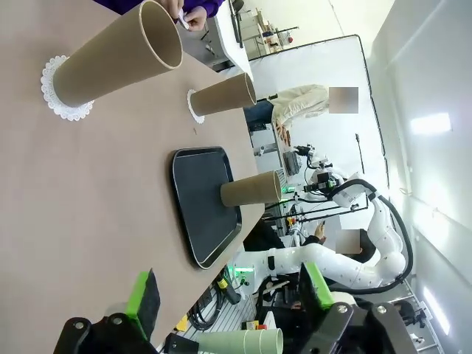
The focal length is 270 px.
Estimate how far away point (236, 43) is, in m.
1.47
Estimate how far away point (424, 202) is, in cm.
308.4
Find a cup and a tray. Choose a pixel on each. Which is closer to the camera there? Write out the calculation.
Cup: at (138, 48), depth ≈ 22.2 cm
Tray: at (200, 169), depth ≈ 64.9 cm
Compare the depths: 22.2 < 64.9
Closer: cup
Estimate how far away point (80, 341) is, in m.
0.07
